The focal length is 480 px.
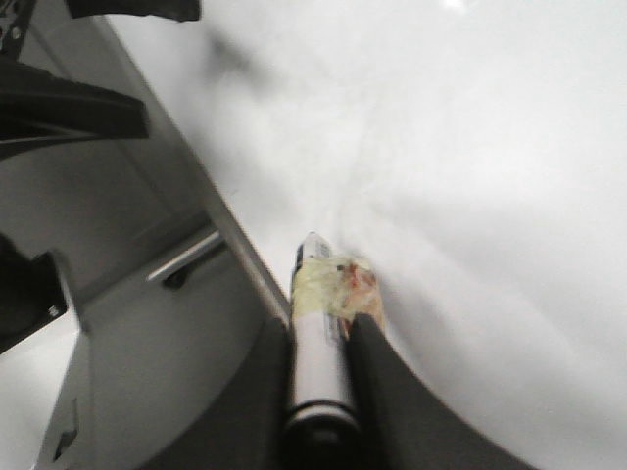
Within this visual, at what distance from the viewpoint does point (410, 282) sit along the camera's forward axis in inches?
9.11

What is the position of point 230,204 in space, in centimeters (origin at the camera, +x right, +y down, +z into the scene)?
(-6.5, -1.5, 35.7)

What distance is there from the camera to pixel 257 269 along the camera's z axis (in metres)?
0.330

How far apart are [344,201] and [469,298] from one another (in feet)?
0.286

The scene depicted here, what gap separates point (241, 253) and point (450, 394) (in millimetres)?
177

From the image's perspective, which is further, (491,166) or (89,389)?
(89,389)

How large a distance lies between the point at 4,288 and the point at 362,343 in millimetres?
423

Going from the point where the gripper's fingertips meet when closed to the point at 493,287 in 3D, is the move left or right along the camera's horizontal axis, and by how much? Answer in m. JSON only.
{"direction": "right", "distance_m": 0.072}

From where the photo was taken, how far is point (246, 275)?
1.099ft

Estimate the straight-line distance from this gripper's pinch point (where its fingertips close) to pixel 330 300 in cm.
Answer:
1.3

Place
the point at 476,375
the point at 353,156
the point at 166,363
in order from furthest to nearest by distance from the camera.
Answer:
the point at 166,363 → the point at 353,156 → the point at 476,375

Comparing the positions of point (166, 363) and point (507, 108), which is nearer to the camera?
point (507, 108)

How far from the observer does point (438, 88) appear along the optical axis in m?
0.212

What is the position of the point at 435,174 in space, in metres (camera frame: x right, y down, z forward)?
(0.053, -0.022, 0.216)

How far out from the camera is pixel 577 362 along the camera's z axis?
0.175 m

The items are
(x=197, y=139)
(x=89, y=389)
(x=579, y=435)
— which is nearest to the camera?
(x=579, y=435)

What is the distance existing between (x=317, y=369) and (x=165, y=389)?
133.0 centimetres

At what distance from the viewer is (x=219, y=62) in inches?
14.04

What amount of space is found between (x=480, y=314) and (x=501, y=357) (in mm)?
19

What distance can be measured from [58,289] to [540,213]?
45.5 centimetres

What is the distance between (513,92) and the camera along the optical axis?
18.6 centimetres

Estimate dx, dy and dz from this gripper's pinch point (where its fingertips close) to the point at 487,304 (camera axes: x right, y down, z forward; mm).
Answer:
(70, 1, 84)

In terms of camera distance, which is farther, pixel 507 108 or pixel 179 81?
pixel 179 81

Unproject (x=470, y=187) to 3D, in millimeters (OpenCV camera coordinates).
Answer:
(65, -16, 203)

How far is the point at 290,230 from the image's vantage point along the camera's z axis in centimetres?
30.3

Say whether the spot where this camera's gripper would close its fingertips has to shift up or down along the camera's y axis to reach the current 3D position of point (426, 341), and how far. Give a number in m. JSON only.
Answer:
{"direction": "down", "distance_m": 0.023}

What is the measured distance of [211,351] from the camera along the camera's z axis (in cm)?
130.8
